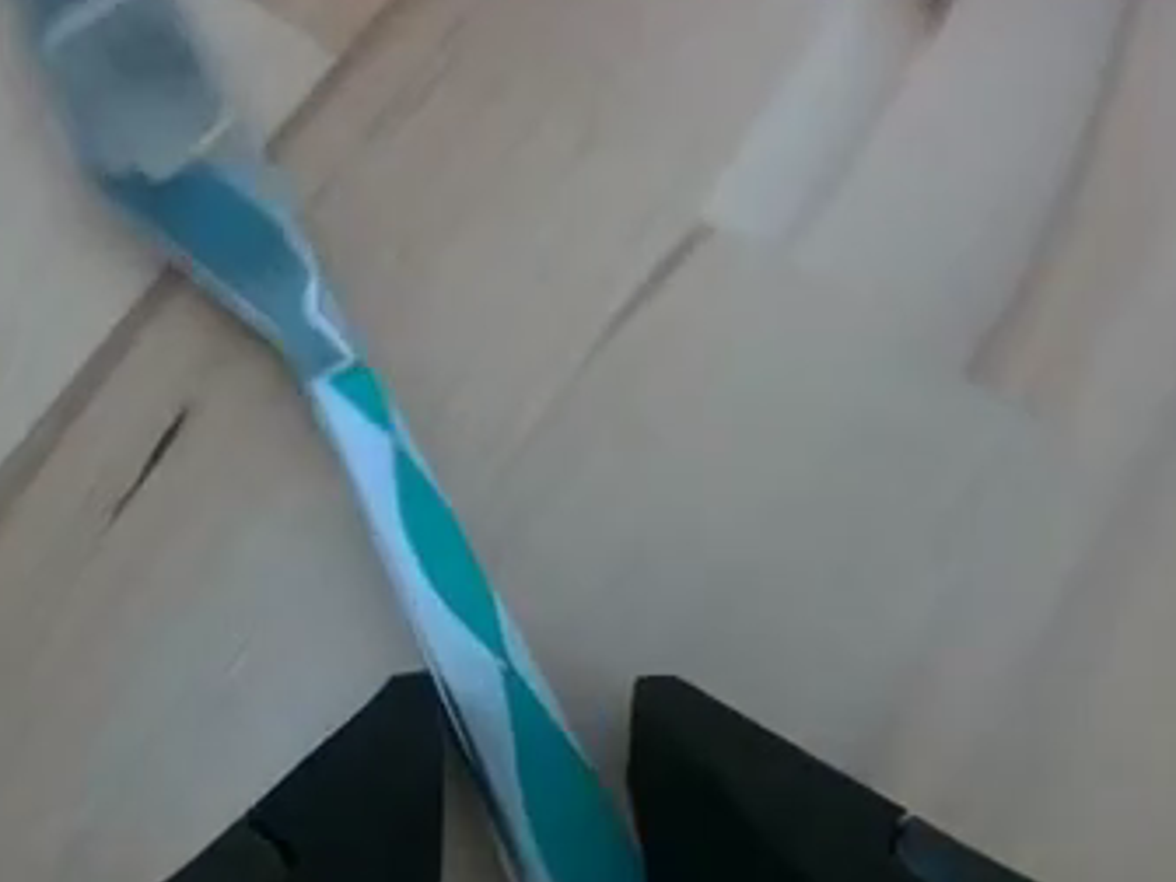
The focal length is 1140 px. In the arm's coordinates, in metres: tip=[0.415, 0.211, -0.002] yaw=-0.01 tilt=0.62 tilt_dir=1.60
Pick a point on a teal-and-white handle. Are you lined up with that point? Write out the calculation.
Teal-and-white handle: at (477, 649)
Going straight down, the gripper lands at: (539, 730)
Error right in the picture: about -0.006 m
Error up in the picture: about 0.006 m
Picture right, in the arm's axes = (cos(yaw), sin(yaw)) = (cos(-0.01), sin(-0.01)) = (1.000, -0.010)
Picture up, in the arm's axes = (-sin(yaw), cos(yaw)) = (0.010, 1.000)
Move = error right * picture right + error up * picture up = -0.006 * (1.000, -0.010) + 0.006 * (0.010, 1.000) = (-0.006, 0.006) m
New position = tip + move = (0.415, 0.211) + (-0.006, 0.006) = (0.409, 0.217) m
Distance to move = sqrt((-0.006)^2 + 0.006^2) = 0.008 m
Lined up (within 0.02 m)? 0.008 < 0.02, so yes
